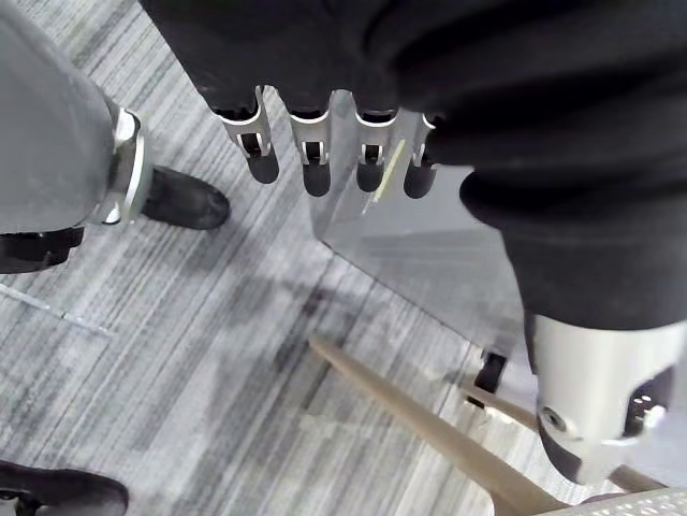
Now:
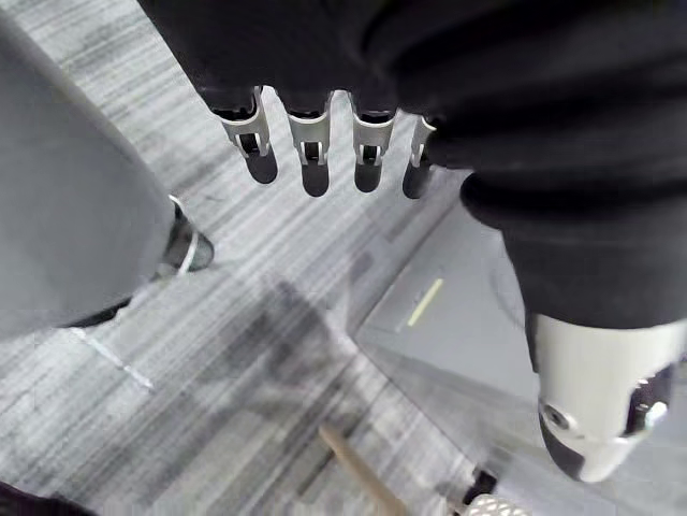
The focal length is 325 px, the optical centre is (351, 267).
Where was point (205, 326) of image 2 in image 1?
[147, 256]
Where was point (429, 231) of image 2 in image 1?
hidden
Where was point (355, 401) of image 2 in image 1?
[343, 307]
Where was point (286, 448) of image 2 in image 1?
[279, 367]
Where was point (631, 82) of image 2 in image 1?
on the gripper
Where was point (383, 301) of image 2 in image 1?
[348, 193]
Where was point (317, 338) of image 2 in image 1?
[282, 249]
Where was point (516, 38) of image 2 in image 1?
on the gripper
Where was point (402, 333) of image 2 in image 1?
[367, 214]
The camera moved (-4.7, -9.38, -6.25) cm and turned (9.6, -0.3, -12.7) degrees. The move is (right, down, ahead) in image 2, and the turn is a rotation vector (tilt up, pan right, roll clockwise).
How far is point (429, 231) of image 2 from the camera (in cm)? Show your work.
In image 1: hidden, so can't triangulate
Depth by eye ≈ 70.8 cm
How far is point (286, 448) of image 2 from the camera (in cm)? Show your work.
In image 1: (279, 367)
Lens distortion: small
Corrected for the turn = (279, 367) rotated by (-9.6, 0.3, 12.7) degrees = (248, 410)
Shift in x = 248 - 286 = -38 px
Pixels from centre = 248 - 351 = -103 px
Depth = (focal length × move right - pixels from centre × move ahead) / shift = (325 × (-4.7) - (-103) × (-6.25)) / (-38) = (-1527.5 - 643.75) / (-38) = -2171.25 / (-38) = 57.1 cm
